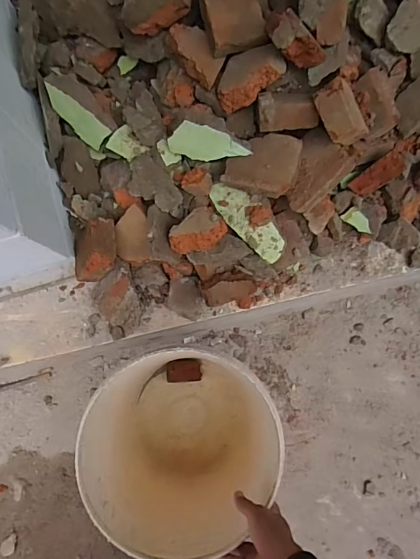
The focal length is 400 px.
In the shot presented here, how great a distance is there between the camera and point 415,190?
80.6 centimetres

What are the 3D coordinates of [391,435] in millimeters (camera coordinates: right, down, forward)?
(444, 381, 977)

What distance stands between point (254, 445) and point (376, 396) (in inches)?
13.16

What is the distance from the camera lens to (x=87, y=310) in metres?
0.837

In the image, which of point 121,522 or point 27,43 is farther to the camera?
point 27,43

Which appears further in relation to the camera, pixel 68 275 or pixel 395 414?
pixel 395 414

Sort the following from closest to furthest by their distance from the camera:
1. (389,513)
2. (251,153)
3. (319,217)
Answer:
(251,153), (319,217), (389,513)

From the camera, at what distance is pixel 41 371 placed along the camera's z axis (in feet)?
3.050

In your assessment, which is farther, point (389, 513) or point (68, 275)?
point (389, 513)

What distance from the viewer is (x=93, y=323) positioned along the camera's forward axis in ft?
2.728

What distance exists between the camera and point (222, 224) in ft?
2.407

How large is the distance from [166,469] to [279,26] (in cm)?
87.0

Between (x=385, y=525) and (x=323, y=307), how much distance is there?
0.530 m

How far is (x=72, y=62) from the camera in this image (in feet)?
2.667

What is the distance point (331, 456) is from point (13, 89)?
103.4 centimetres

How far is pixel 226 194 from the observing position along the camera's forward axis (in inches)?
30.23

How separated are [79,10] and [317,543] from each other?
4.037 ft

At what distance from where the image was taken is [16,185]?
0.607m

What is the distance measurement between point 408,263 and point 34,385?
88.4cm

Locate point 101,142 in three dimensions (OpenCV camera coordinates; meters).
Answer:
(-0.220, -0.278, 0.808)

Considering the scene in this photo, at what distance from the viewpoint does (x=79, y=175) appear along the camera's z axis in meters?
0.826

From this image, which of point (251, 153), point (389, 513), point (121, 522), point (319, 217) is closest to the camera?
point (121, 522)

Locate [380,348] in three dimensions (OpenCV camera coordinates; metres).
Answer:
(0.423, 0.171, 0.990)
